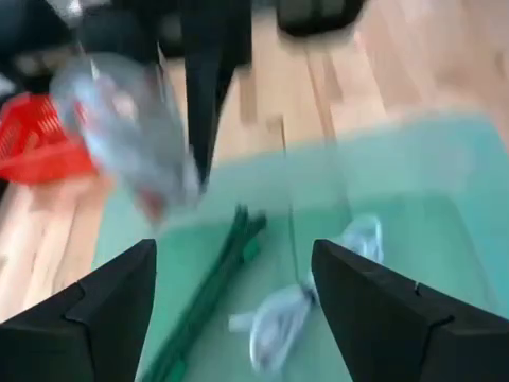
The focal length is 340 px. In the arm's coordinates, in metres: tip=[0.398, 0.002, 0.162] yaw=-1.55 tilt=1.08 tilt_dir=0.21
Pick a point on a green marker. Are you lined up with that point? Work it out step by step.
Green marker: pixel (212, 281)
Going straight down, the gripper lands at: (301, 366)
Offset right in the image: about -0.054 m
Offset up in the image: about 0.061 m
Image right, in the arm's axes = (cos(yaw), sin(yaw)) = (cos(-1.55), sin(-1.55)) = (0.021, -1.000)
Image up, in the arm's axes = (-sin(yaw), cos(yaw)) = (1.000, 0.021)
Move = offset right * image right + offset up * image up = -0.054 * (0.021, -1.000) + 0.061 * (1.000, 0.021) = (0.060, 0.055) m
New position = tip + move = (0.398, 0.002) + (0.060, 0.055) = (0.458, 0.057) m
Distance to move = sqrt(0.060^2 + 0.055^2) = 0.081 m
Lined up (within 0.02 m)? 0.081 >= 0.02, so no
